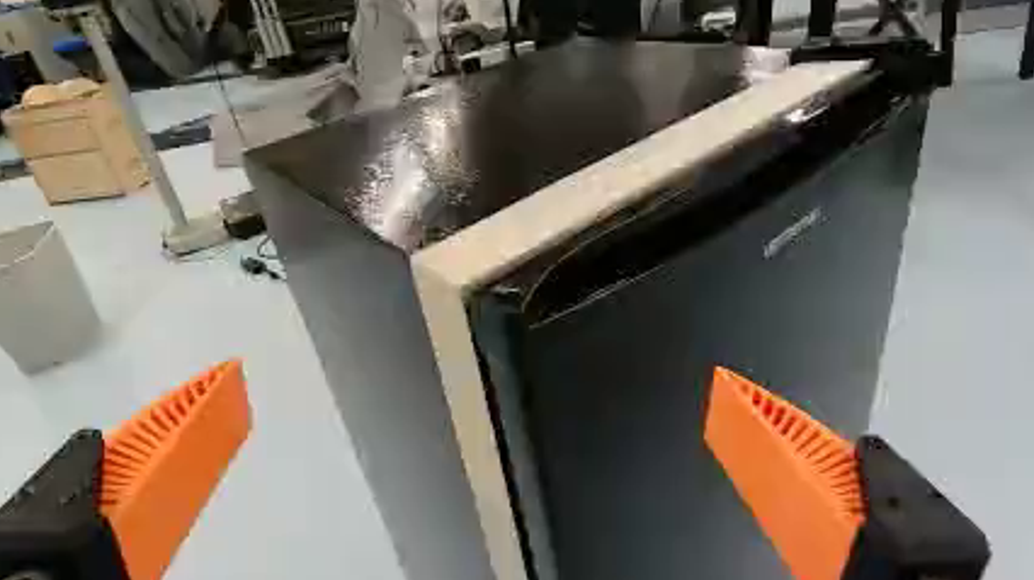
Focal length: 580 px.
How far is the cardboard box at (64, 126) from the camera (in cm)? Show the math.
Real span ~ 64.1 cm
Endpoints: (44, 85), (100, 198)
Span in pixels = sqrt((100 - 44)**2 + (198 - 85)**2) = 126 px
Depth = focal length * real span / span in pixels = 580 * 64.1 / 126 = 295.1 cm
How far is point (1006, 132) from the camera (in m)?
2.113
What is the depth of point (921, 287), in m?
1.431
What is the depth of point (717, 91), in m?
0.474
